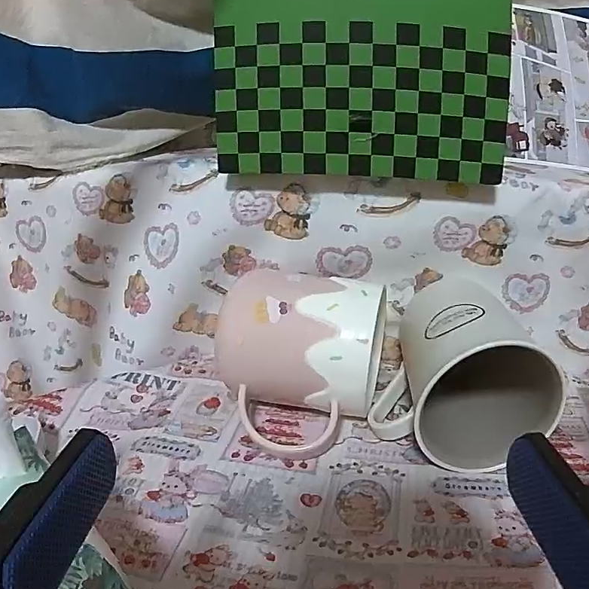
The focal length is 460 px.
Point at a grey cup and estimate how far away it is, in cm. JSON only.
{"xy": [477, 377], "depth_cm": 28.1}
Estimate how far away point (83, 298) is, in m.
0.345
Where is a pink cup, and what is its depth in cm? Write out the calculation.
Pixel: (296, 347)
Opposite edges: (215, 353), (376, 377)
Apparent size = √((376 - 215)² + (377 - 353)²) = 163 px
Physical size ≈ 9.1 cm
Depth = focal length · physical size / apparent size = 460 · 9.1 / 163 = 25.7 cm
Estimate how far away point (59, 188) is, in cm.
31.0
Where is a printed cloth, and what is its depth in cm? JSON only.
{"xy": [349, 558], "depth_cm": 18.3}
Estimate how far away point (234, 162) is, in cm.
26.6
